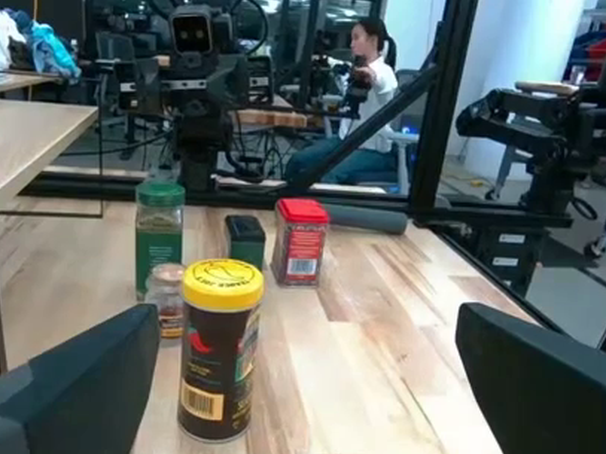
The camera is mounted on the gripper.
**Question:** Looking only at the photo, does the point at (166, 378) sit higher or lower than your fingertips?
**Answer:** lower

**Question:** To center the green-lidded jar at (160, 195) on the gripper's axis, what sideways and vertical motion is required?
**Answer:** 111mm to the left / 50mm down

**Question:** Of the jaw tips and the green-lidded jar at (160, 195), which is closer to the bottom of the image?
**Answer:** the jaw tips

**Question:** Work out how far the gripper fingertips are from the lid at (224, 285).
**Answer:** 173mm

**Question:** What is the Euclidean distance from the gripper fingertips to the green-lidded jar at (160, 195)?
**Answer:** 346mm

